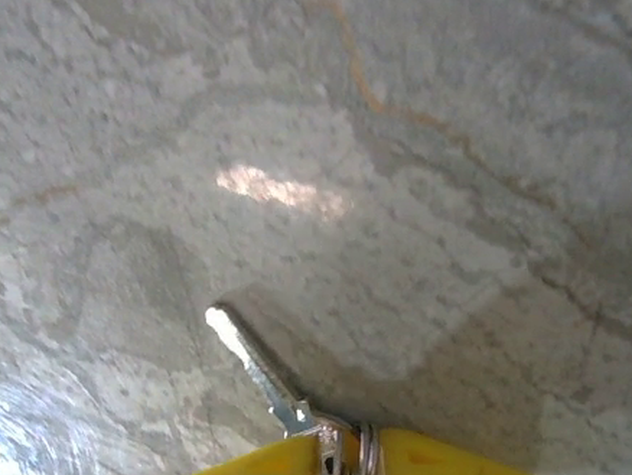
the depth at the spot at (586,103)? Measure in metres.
Maybe 0.063 metres.
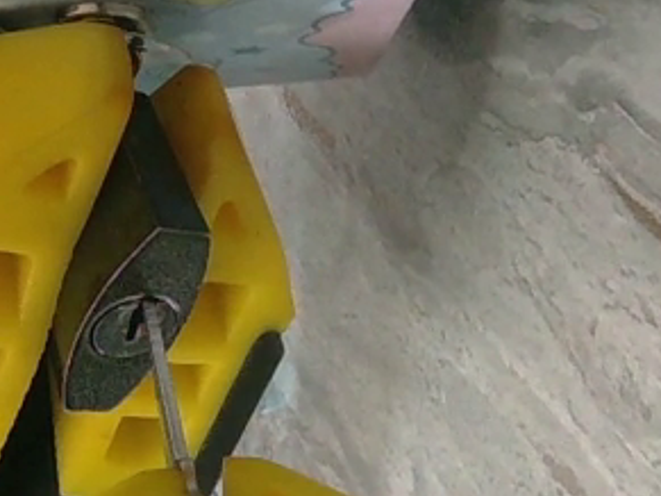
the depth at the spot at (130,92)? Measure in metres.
Maybe 0.099 metres.
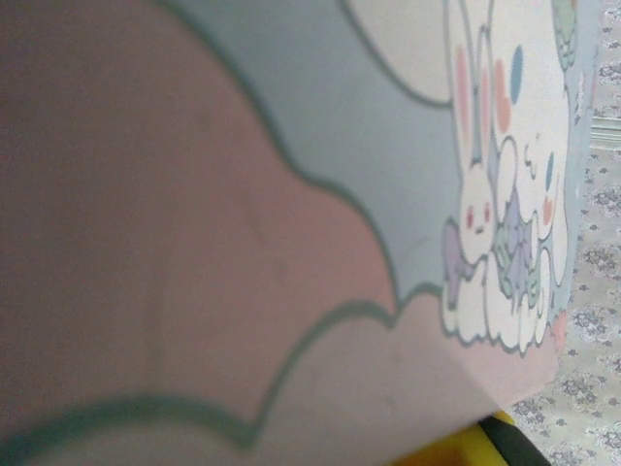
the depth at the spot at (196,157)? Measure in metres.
Maybe 0.048 metres.
